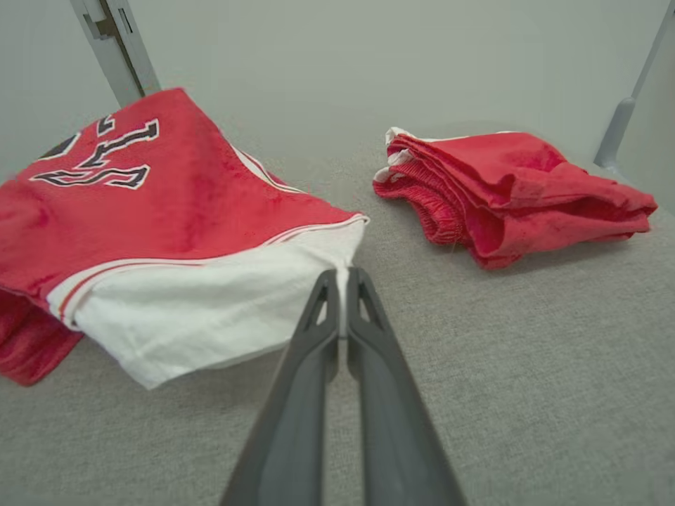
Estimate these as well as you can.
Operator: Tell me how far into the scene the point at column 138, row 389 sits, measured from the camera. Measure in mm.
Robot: 185
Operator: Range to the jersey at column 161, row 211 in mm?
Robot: 193
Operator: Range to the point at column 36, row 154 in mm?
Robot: 606
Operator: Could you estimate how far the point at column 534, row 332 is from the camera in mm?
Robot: 199
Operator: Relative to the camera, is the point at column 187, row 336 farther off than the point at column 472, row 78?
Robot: no
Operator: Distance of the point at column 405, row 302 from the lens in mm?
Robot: 218
